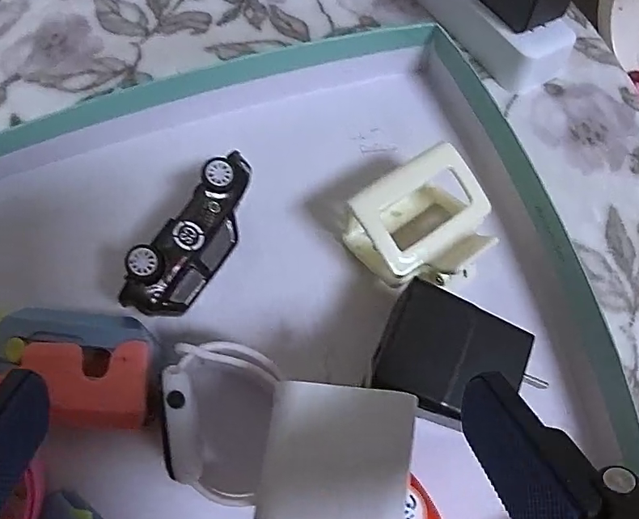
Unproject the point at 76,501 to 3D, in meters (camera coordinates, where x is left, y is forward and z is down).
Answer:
(0.087, 0.155, 0.093)

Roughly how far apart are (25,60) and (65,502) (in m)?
0.253

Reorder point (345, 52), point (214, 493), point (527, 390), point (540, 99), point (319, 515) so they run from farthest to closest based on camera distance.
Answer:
point (540, 99) > point (345, 52) > point (527, 390) > point (214, 493) > point (319, 515)

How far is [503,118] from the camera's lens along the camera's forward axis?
197 millimetres

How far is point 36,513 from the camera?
0.426ft

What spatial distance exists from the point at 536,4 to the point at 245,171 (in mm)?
161

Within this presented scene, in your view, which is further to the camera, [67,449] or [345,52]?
[345,52]

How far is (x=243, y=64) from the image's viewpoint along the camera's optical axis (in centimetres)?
21.1

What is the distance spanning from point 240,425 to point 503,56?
8.44 inches

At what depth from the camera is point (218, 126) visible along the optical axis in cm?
22.7

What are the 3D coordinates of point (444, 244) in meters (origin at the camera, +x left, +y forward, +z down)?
(-0.046, 0.178, -0.005)

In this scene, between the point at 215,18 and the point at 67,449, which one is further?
the point at 215,18

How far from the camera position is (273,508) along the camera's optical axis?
0.401ft

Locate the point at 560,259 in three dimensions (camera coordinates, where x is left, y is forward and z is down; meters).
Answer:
(-0.096, 0.182, 0.001)

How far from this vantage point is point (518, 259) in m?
0.202

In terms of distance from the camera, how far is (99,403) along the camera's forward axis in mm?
155

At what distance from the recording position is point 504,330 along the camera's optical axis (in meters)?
0.163

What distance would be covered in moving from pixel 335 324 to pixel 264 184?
0.069 metres

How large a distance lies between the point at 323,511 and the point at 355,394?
34 millimetres

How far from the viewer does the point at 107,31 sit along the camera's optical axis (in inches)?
10.13

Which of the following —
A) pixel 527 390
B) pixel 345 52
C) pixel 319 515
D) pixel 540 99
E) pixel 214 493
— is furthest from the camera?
pixel 540 99

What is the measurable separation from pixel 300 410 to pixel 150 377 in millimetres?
60
